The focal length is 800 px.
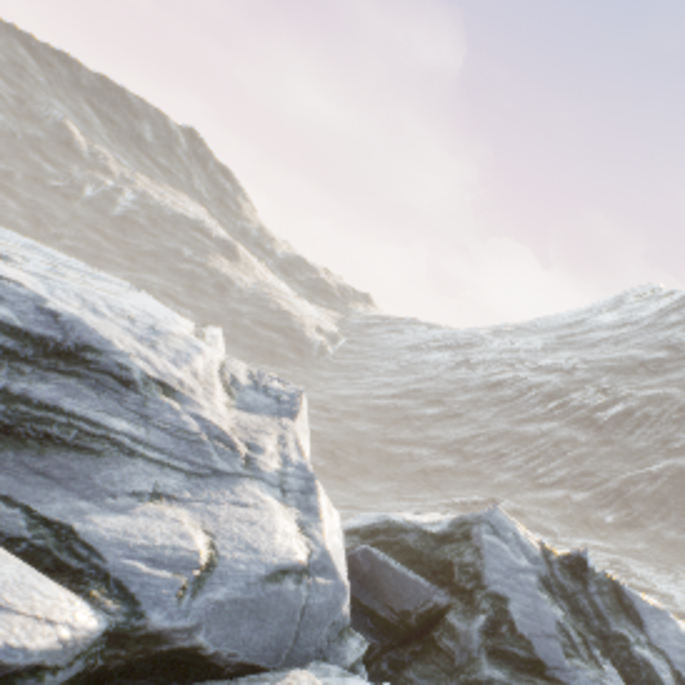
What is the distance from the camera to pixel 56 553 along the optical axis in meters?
13.0

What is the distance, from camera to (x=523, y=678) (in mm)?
16678

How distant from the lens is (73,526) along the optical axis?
44.2 ft

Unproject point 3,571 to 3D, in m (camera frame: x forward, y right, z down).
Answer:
(11.67, -4.56, 3.28)

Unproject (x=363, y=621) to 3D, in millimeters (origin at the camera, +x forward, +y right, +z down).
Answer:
(19370, 585, 7064)

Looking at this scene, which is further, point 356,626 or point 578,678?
point 356,626

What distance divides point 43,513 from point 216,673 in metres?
3.84

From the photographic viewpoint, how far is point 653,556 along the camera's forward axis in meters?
71.3

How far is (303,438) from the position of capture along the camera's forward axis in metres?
20.2

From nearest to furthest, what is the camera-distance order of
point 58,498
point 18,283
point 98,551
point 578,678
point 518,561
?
point 98,551
point 58,498
point 578,678
point 18,283
point 518,561

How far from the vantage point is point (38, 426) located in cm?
1551

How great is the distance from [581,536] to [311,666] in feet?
211

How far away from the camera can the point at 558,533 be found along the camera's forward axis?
71.8m

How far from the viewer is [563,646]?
57.7 feet

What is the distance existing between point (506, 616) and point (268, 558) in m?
6.75

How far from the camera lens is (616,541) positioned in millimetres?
73897

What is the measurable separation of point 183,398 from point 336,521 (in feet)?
14.0

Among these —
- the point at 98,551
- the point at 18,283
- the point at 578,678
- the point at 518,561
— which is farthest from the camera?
the point at 518,561

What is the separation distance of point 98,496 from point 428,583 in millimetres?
8452

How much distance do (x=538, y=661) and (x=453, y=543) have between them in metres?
4.60

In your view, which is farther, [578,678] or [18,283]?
[18,283]

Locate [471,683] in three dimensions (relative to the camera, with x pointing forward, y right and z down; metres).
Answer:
(16.84, 2.89, 7.73)

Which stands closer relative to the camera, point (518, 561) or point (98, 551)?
point (98, 551)
